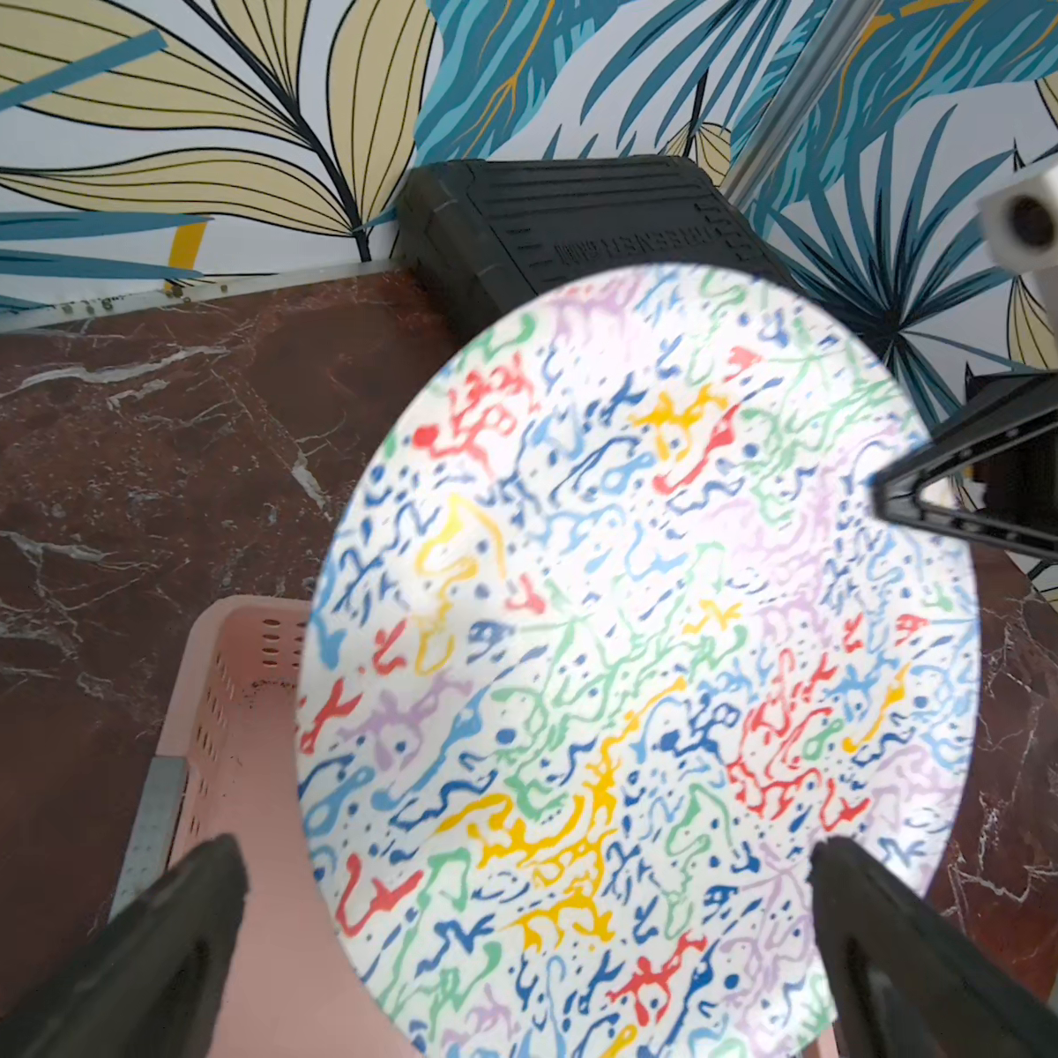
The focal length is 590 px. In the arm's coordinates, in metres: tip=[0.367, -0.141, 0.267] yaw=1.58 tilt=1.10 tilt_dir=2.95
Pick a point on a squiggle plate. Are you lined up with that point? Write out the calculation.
Squiggle plate: pixel (639, 670)
Going straight down, the gripper lands at: (416, 898)
Error right in the picture ≈ 0.059 m
Error up in the picture ≈ 0.057 m
Picture right, in the arm's axes = (cos(yaw), sin(yaw)) = (cos(1.58), sin(1.58)) = (-0.009, 1.000)
Picture up, in the arm's axes = (-sin(yaw), cos(yaw)) = (-1.000, -0.009)
Move = error right · picture right + error up · picture up = 0.059 · (-0.009, 1.000) + 0.057 · (-1.000, -0.009) = (-0.058, 0.058) m
Goal = tip + move = (0.367, -0.141) + (-0.058, 0.058) = (0.309, -0.083) m
Length of the move = √((-0.058)² + 0.058²) = 0.082 m
Lined up (within 0.02 m)? 0.082 ≥ 0.02, so no
